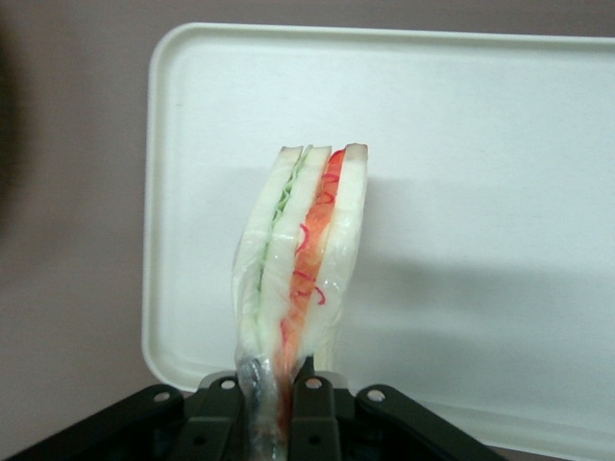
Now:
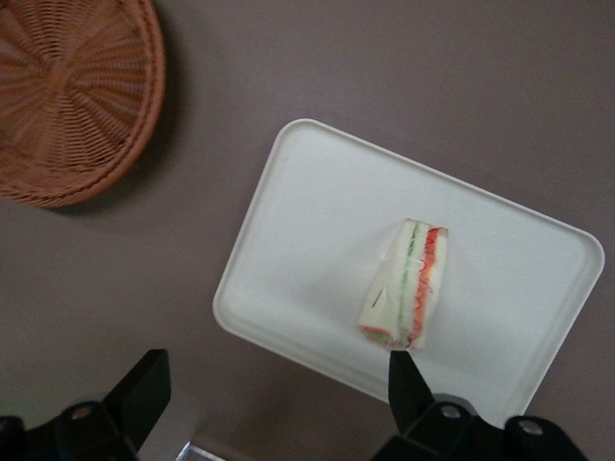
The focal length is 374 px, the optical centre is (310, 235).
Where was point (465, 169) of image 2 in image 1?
[467, 14]
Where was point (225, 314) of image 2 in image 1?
[170, 364]
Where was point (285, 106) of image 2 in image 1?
[153, 20]
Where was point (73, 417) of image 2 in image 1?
on the gripper
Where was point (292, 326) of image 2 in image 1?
hidden
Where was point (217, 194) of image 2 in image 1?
[103, 190]
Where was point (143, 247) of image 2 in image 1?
[32, 299]
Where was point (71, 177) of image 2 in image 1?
out of view
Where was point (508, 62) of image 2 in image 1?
out of view
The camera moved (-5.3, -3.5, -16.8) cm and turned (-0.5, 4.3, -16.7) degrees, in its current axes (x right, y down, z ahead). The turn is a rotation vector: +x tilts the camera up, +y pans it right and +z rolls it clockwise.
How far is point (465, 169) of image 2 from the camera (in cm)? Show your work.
In image 1: (467, 14)
Lens distortion: small
With the camera's turn undone = (467, 14) rotated by (0.5, -4.3, 16.7) degrees = (491, 66)
Parallax in y = 66 − 169 = -103 px
Pixels from centre = 66 − 235 = -169 px
Depth = (focal length × move down − pixels from centre × move ahead) / parallax = (374 × (-3.5) − (-169) × (-16.8)) / (-103) = (-1309 − 2839.2) / (-103) = -4148.2 / (-103) = 40.3 cm
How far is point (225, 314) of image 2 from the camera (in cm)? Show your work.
In image 1: (170, 364)
Lens distortion: small
With the camera's turn undone = (170, 364) rotated by (0.5, -4.3, 16.7) degrees = (106, 314)
Parallax in x = 106 − 225 = -119 px
Pixels from centre = 106 − 310 = -204 px
Depth = (focal length × move right − pixels from centre × move ahead) / parallax = (374 × (-5.3) − (-204) × (-16.8)) / (-119) = (-1982.2 − 3427.2) / (-119) = -5409.4 / (-119) = 45.5 cm
